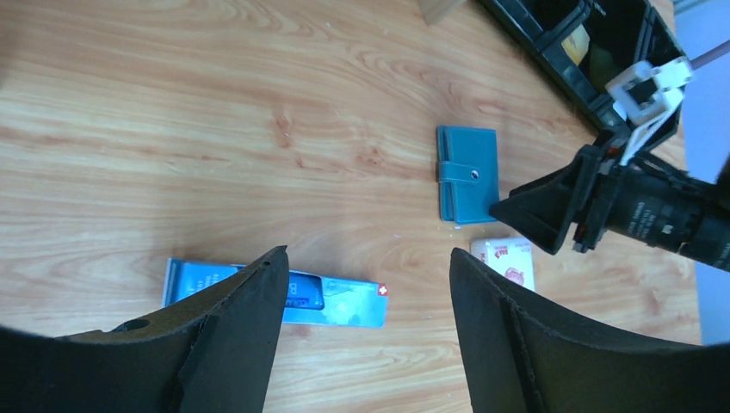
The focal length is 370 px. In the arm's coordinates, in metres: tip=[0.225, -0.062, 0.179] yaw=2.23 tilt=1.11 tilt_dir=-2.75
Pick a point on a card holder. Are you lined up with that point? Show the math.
Card holder: at (467, 144)
Where the gripper would land, going straight down: (266, 259)
Gap right in the image ~ 0.203 m
Gap up in the image ~ 0.126 m
Image right, in the arm's axes = (cos(yaw), sin(yaw)) = (cos(2.23), sin(2.23)) = (-0.612, 0.790)
Image up, in the arm's axes = (-sin(yaw), cos(yaw)) = (-0.790, -0.612)
Move = gap right * image right + gap up * image up = 0.203 * (-0.612, 0.790) + 0.126 * (-0.790, -0.612) = (-0.224, 0.083) m
Goal = tip + move = (0.225, -0.062) + (-0.224, 0.083) = (0.001, 0.021) m
Length of the move = sqrt((-0.224)**2 + 0.083**2) = 0.239 m
Lined up (within 0.02 m)? 0.239 >= 0.02, so no
